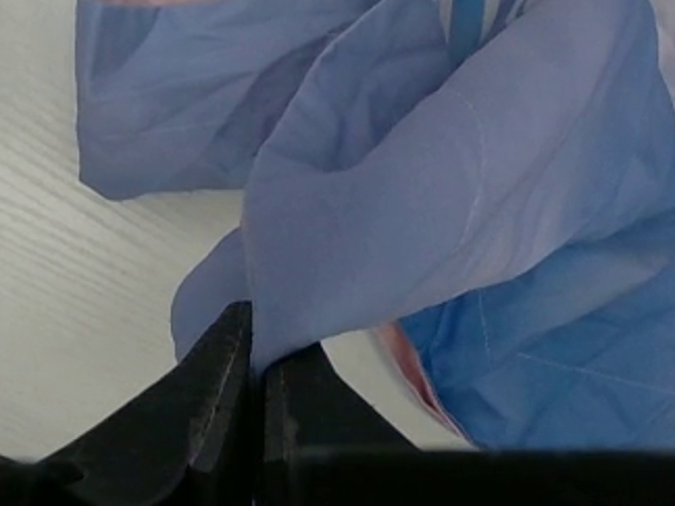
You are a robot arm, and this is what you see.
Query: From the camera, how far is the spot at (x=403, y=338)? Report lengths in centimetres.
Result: roughly 34.8 centimetres
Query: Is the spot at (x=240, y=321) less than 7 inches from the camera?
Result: yes
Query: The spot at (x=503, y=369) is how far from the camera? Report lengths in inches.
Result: roughly 14.1 inches
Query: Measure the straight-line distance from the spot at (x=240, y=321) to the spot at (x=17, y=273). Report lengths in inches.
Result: roughly 9.0 inches
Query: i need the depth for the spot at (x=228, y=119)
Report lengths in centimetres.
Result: roughly 30.9 centimetres
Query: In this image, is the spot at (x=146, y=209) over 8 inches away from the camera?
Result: yes
